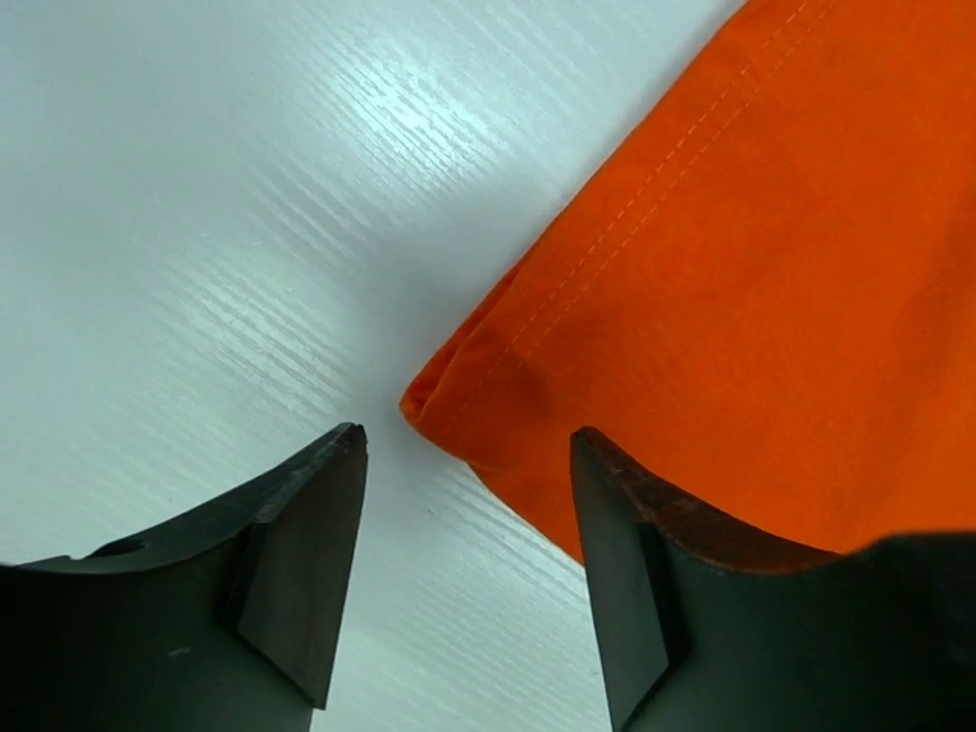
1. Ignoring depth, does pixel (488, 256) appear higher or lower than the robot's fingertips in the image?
higher
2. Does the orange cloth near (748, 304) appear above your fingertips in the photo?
yes
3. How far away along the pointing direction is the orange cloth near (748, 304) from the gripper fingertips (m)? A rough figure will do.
0.04
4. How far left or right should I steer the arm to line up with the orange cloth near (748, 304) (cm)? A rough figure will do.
right: 8
